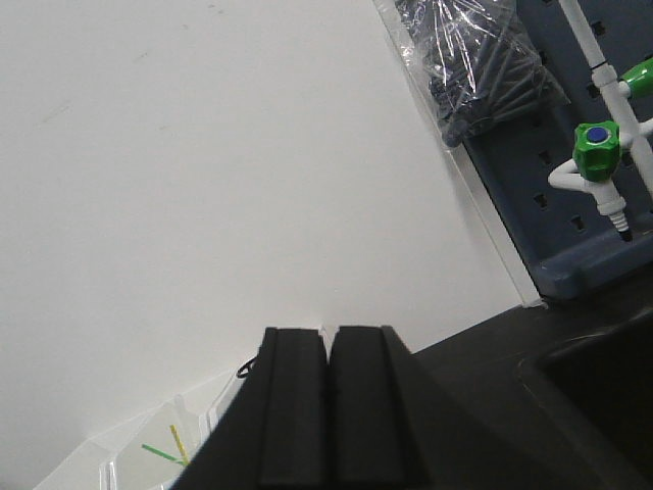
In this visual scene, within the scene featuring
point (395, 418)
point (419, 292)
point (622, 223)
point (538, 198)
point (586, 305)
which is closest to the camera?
point (395, 418)

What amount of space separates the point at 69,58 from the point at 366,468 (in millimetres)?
956

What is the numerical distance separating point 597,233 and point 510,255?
0.132 m

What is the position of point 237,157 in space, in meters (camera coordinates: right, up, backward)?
(-0.154, 0.124, -0.857)

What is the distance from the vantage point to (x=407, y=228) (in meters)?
0.849

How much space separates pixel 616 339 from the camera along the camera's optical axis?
607 mm

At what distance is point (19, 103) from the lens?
870mm

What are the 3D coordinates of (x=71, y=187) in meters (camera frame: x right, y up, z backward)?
(-0.442, 0.075, -0.878)

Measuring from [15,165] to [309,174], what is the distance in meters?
0.511

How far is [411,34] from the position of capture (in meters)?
0.794

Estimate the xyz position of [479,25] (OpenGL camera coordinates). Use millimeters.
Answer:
(222, 302, -746)

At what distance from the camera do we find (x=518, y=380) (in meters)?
0.615

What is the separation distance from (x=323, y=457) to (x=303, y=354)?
0.028 m

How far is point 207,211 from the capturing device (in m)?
0.868

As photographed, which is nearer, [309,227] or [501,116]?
[501,116]

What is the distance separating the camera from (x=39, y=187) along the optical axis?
0.881 m

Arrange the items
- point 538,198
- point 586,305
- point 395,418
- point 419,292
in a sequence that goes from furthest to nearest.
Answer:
point 419,292 > point 538,198 > point 586,305 > point 395,418

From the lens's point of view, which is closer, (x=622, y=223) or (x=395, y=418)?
(x=395, y=418)

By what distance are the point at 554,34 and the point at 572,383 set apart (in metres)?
0.518

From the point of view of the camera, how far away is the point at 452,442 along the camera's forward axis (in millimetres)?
76

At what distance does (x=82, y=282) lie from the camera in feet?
2.931

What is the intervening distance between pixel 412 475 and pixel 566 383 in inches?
22.39
